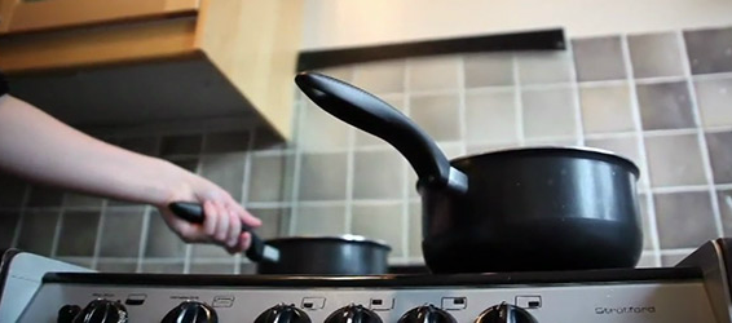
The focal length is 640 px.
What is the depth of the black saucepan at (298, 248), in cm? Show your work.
Edge pixels: (170, 210), (388, 255)
Real size: about 27.2 cm
Size in the image = sqrt((388 - 170)^2 + (255 - 210)^2) = 223 px
Depth = focal length * real size / size in the image = 640 * 27.2 / 223 = 78.1 cm
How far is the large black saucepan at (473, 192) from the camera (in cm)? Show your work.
Edge pixels: (294, 81), (640, 175)
Real size: about 28.4 cm
Size in the image = sqrt((640 - 294)^2 + (175 - 81)^2) = 359 px
Depth = focal length * real size / size in the image = 640 * 28.4 / 359 = 50.6 cm
